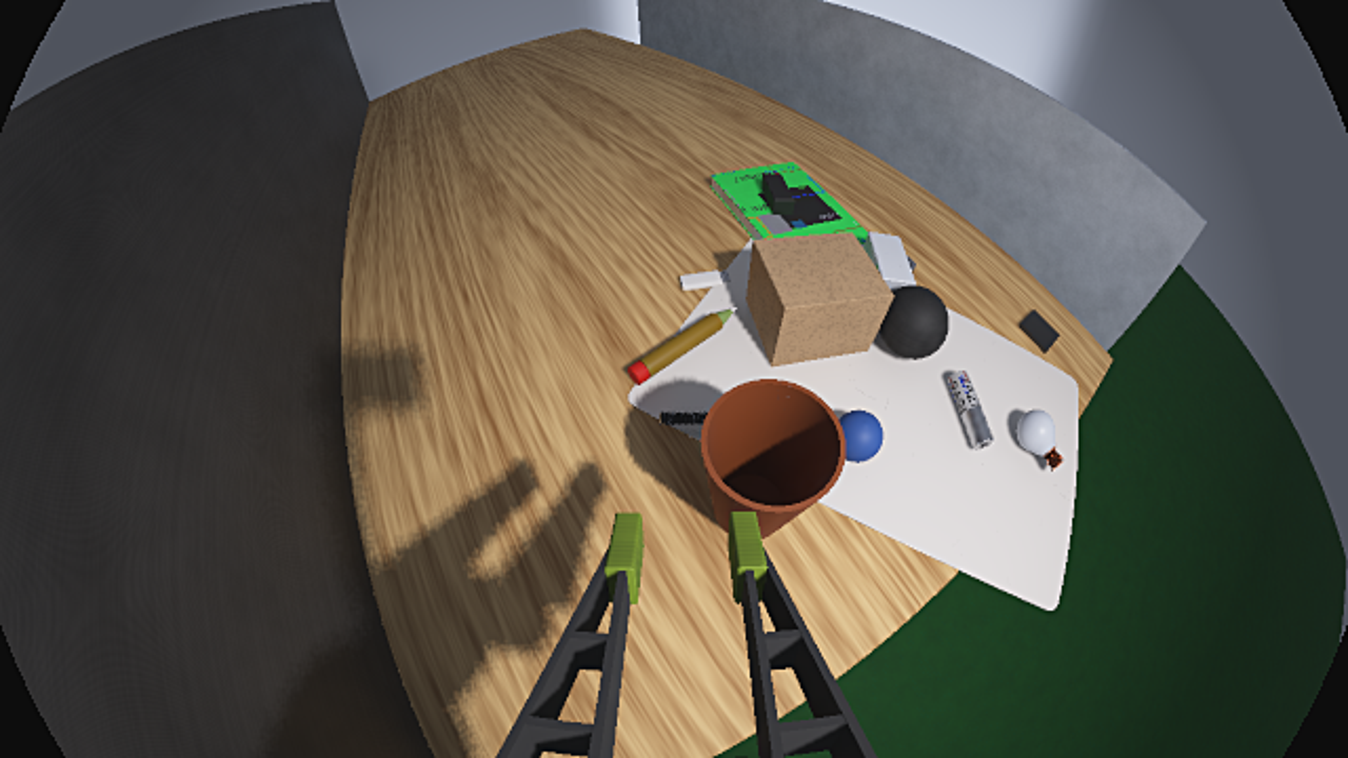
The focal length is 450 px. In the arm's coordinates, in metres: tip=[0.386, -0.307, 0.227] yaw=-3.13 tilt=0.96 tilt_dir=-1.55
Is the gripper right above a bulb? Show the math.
Bulb: pixel (1039, 436)
Where the gripper would land if it went straight down: (688, 586)
Error right in the picture ≈ 0.303 m
Error up in the picture ≈ 0.082 m
Picture right, in the arm's axes = (cos(yaw), sin(yaw)) = (cos(-3.13), sin(-3.13)) = (-1.000, -0.012)
Picture up, in the arm's axes = (-sin(yaw), cos(yaw)) = (0.012, -1.000)
Move = error right * picture right + error up * picture up = 0.303 * (-1.000, -0.012) + 0.082 * (0.012, -1.000) = (-0.302, -0.086) m
Goal = tip + move = (0.386, -0.307) + (-0.302, -0.086) = (0.084, -0.393) m
Length of the move = sqrt((-0.302)^2 + (-0.086)^2) = 0.314 m
Lined up (within 0.02 m)? 0.314 >= 0.02, so no
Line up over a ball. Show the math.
Ball: pixel (862, 434)
Where the gripper would land if it went straight down: (688, 586)
Error right in the picture ≈ 0.125 m
Error up in the picture ≈ 0.093 m
Picture right, in the arm's axes = (cos(yaw), sin(yaw)) = (cos(-3.13), sin(-3.13)) = (-1.000, -0.012)
Picture up, in the arm's axes = (-sin(yaw), cos(yaw)) = (0.012, -1.000)
Move = error right * picture right + error up * picture up = 0.125 * (-1.000, -0.012) + 0.093 * (0.012, -1.000) = (-0.124, -0.095) m
Goal = tip + move = (0.386, -0.307) + (-0.124, -0.095) = (0.262, -0.402) m
Length of the move = sqrt((-0.124)^2 + (-0.095)^2) = 0.156 m
Already lined up (within 0.02 m)? 0.156 >= 0.02, so no
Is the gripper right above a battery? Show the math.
Battery: pixel (969, 409)
Where the gripper would land if it went straight down: (688, 586)
Error right in the picture ≈ 0.243 m
Error up in the picture ≈ 0.120 m
Picture right, in the arm's axes = (cos(yaw), sin(yaw)) = (cos(-3.13), sin(-3.13)) = (-1.000, -0.012)
Picture up, in the arm's axes = (-sin(yaw), cos(yaw)) = (0.012, -1.000)
Move = error right * picture right + error up * picture up = 0.243 * (-1.000, -0.012) + 0.120 * (0.012, -1.000) = (-0.242, -0.123) m
Goal = tip + move = (0.386, -0.307) + (-0.242, -0.123) = (0.144, -0.430) m
Length of the move = sqrt((-0.242)^2 + (-0.123)^2) = 0.271 m
Lined up (within 0.02 m)? 0.271 >= 0.02, so no
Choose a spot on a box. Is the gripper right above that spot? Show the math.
Box: pixel (816, 297)
Where the gripper would land if it went straight down: (688, 586)
Error right in the picture ≈ 0.099 m
Error up in the picture ≈ 0.190 m
Picture right, in the arm's axes = (cos(yaw), sin(yaw)) = (cos(-3.13), sin(-3.13)) = (-1.000, -0.012)
Picture up, in the arm's axes = (-sin(yaw), cos(yaw)) = (0.012, -1.000)
Move = error right * picture right + error up * picture up = 0.099 * (-1.000, -0.012) + 0.190 * (0.012, -1.000) = (-0.097, -0.191) m
Goal = tip + move = (0.386, -0.307) + (-0.097, -0.191) = (0.289, -0.498) m
Length of the move = sqrt((-0.097)^2 + (-0.191)^2) = 0.214 m
Lined up (within 0.02 m)? 0.214 >= 0.02, so no
